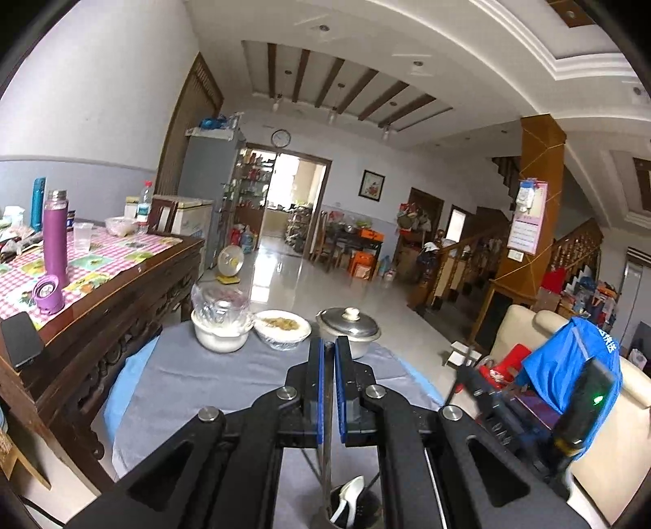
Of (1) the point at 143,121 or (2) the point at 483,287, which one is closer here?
(1) the point at 143,121

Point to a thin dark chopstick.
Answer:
(326,460)

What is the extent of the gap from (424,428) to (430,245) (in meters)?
3.44

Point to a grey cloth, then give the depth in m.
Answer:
(195,391), 0.469 m

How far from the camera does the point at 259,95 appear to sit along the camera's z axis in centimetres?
322.5

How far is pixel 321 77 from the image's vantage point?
2503mm

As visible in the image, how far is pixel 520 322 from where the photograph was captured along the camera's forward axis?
59.55 inches

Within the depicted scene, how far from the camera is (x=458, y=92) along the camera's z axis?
183.5 centimetres

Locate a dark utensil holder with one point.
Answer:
(358, 509)

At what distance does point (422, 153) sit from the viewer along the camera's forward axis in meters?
4.78

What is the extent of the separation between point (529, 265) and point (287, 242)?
15.098 feet

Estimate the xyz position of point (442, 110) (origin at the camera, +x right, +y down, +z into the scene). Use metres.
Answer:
(1.570, -2.266, 2.506)

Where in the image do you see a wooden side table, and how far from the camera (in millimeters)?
(122, 281), 429 millimeters

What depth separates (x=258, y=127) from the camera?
13.388ft

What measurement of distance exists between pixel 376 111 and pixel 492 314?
10.904 feet

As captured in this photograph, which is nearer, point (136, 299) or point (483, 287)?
point (136, 299)

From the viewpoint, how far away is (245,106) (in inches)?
143.96

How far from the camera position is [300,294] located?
3094 mm

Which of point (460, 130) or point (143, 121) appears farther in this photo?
point (460, 130)

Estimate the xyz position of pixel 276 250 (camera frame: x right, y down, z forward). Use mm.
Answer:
(-1006, -601, 5068)

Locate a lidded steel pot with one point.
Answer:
[350, 326]

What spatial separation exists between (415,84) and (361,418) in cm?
309.6
